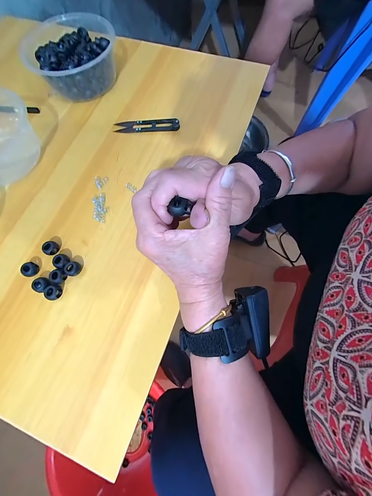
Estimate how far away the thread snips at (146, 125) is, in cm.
30.1
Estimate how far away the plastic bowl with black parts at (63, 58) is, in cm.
31.1
